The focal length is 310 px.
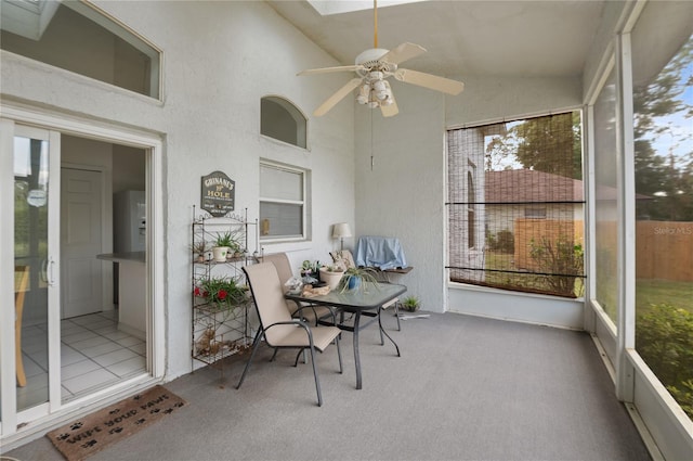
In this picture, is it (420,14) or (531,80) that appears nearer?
(420,14)

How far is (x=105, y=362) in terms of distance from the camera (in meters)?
2.94

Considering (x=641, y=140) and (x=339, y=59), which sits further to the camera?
(x=339, y=59)

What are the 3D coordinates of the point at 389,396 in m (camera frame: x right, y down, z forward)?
(0.34, 1.32, 2.50)

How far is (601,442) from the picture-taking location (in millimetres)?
1982

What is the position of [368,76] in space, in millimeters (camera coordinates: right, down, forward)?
(166, -1149, 2344)

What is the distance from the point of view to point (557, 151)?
4184 mm

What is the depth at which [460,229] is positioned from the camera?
15.9 ft

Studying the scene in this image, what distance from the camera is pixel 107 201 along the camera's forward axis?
4727mm

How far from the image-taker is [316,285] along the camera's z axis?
315 centimetres

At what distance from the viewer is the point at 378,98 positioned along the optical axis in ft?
7.98

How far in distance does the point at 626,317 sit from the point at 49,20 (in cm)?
471

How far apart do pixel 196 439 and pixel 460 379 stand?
212 cm

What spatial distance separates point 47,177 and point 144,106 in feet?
2.81

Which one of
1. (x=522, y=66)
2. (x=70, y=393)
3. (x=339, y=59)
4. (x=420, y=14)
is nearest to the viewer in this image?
(x=70, y=393)

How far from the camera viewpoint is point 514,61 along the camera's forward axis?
393 cm

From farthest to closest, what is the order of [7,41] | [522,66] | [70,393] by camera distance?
[522,66] → [70,393] → [7,41]

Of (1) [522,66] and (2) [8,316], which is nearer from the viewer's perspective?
(2) [8,316]

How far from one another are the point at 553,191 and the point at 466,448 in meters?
3.57

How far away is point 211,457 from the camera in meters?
1.85

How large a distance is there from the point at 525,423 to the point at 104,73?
4.00 meters

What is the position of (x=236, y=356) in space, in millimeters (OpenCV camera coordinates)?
(-1138, 1300, 3246)

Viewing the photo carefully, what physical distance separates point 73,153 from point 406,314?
17.3 ft
